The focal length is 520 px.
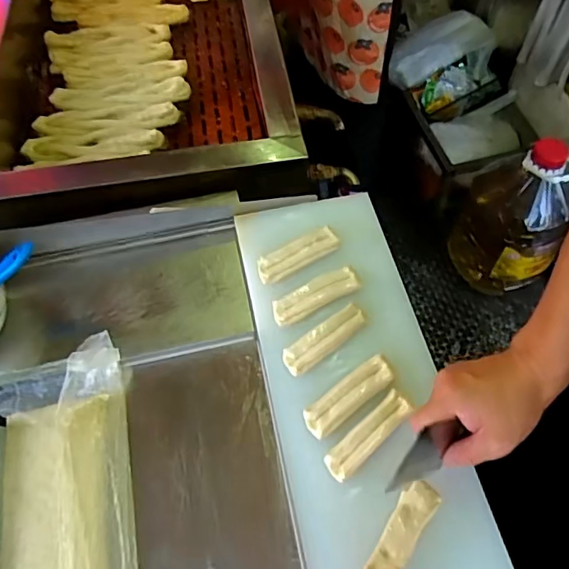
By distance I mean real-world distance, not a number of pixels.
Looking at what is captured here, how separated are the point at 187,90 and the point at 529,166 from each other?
0.82 metres

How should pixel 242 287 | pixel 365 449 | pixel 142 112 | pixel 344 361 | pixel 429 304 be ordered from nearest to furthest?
pixel 365 449, pixel 344 361, pixel 242 287, pixel 142 112, pixel 429 304

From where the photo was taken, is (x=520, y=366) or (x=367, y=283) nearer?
(x=520, y=366)

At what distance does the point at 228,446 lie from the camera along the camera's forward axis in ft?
1.82

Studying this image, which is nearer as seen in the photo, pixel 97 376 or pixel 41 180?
pixel 97 376

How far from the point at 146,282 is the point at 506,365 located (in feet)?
1.41

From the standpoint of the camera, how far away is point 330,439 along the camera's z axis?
538 millimetres

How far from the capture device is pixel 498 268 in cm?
139.9

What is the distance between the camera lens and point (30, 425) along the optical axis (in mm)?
552

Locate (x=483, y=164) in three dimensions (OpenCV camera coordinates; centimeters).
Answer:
(56.1, -34.1, 142.6)

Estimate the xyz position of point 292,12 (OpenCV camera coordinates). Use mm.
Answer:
(28, -936, 1731)

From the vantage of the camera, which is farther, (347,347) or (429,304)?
(429,304)

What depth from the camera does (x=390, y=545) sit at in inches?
18.63

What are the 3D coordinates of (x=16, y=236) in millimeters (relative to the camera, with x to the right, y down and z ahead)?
(-322, -60, 633)

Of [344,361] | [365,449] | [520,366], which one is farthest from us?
[344,361]

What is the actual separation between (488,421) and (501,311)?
1239 mm

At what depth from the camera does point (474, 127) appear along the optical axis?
154.6 centimetres

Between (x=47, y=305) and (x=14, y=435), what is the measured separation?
0.661ft

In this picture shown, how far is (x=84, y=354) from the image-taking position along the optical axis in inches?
21.59

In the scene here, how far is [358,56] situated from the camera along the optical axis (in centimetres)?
122.1

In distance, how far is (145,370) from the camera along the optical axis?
60.2 centimetres

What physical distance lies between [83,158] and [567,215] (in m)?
1.14

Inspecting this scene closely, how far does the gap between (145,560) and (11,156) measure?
759 mm
